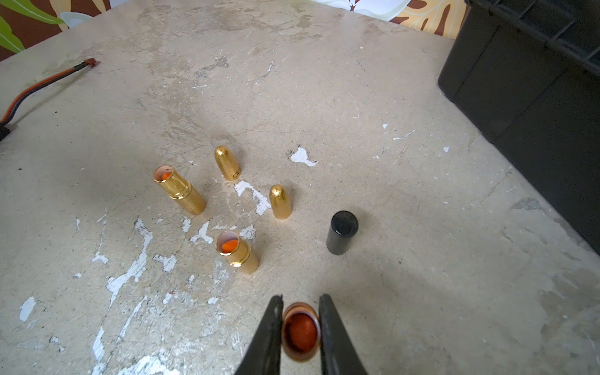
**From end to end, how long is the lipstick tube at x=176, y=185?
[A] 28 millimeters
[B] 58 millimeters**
B

